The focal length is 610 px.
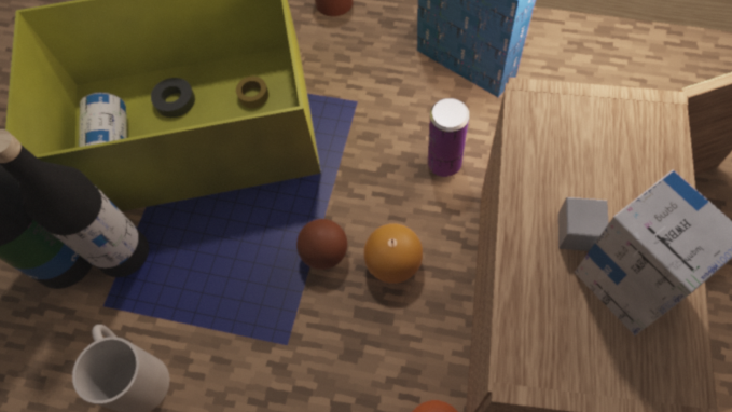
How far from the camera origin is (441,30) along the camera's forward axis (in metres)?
0.947

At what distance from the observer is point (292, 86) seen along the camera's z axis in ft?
3.322

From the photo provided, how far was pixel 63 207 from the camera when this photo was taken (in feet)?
2.334

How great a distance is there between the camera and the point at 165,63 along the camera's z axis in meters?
1.033

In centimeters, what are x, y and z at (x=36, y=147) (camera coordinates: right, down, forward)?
(-45.5, -8.1, 86.2)

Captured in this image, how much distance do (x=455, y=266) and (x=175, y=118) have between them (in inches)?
20.16

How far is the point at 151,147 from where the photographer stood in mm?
803

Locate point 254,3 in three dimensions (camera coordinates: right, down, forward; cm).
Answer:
(-17.1, -31.3, 95.3)

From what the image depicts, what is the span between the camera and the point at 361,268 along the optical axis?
86.6cm

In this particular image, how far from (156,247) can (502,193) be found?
534 mm

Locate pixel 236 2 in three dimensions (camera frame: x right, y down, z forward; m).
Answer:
(-0.198, -0.312, 0.945)

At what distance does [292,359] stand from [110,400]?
0.732 ft

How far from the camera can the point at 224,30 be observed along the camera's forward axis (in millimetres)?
992

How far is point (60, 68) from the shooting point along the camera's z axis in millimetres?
994

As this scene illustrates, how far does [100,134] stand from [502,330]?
0.668 m

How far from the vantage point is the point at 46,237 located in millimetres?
789

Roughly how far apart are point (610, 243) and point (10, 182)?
655 mm
